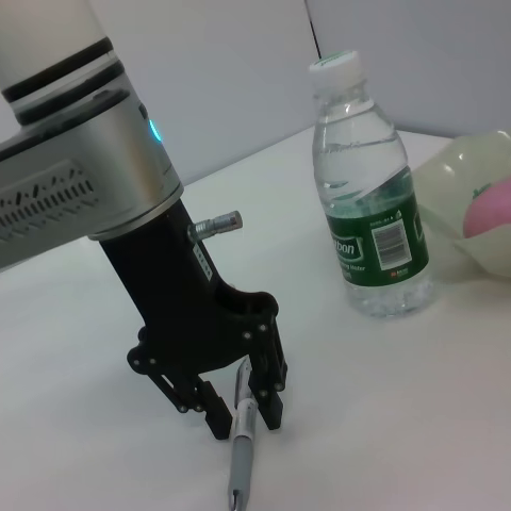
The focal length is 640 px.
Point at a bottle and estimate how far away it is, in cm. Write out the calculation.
Position in the image: (368, 203)
Edges: (329, 57), (402, 314)
Apparent size = sqrt((402 - 329)^2 + (314 - 57)^2) = 267 px
Real size: about 17.9 cm
Depth = focal length * real size / apparent size = 640 * 17.9 / 267 = 42.9 cm
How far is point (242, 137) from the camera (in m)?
0.905
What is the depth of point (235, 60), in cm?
86.6
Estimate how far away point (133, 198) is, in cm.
28.1
